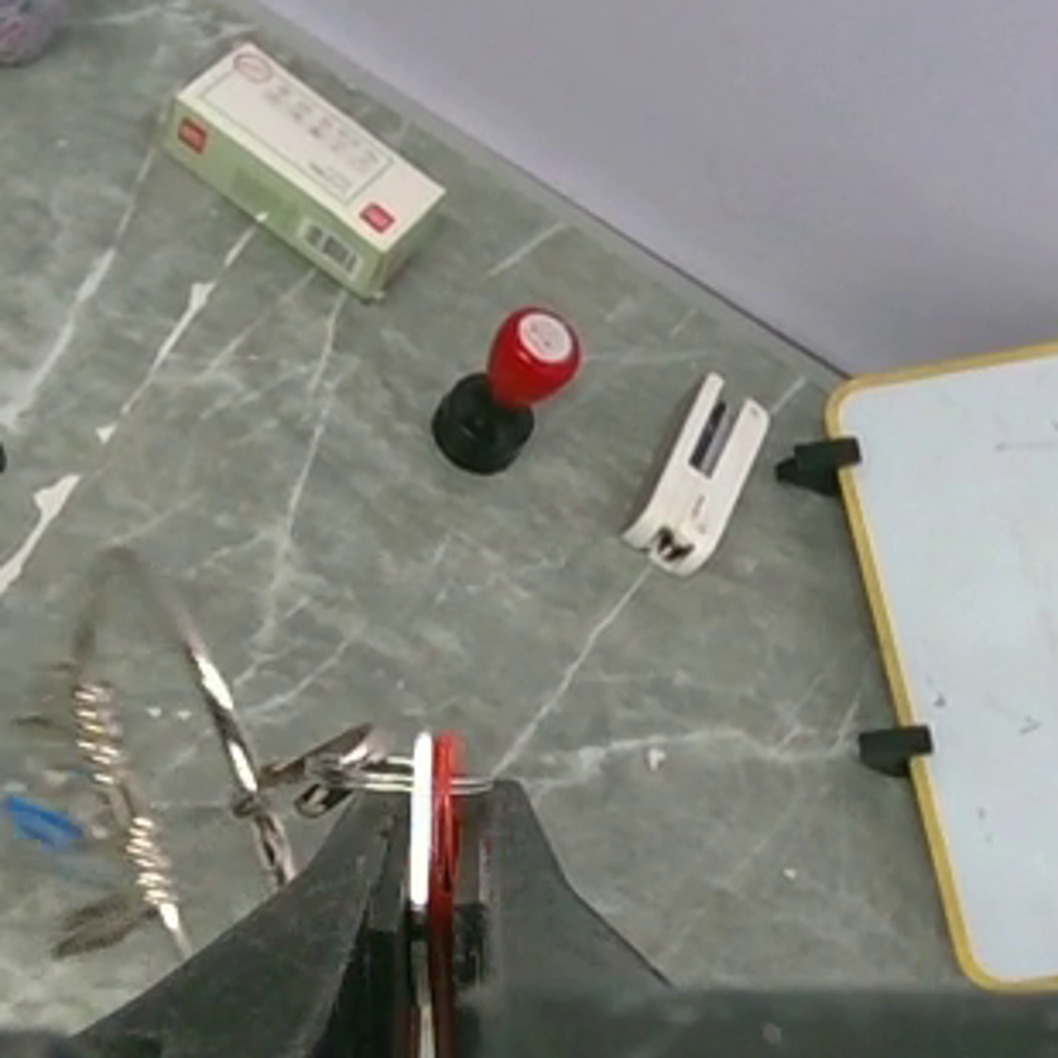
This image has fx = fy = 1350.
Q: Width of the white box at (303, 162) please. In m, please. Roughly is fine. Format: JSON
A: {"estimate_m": 0.06}
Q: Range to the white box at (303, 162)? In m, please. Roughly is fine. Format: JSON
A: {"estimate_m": 0.57}
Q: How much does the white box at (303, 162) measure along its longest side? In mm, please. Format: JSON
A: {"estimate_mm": 117}
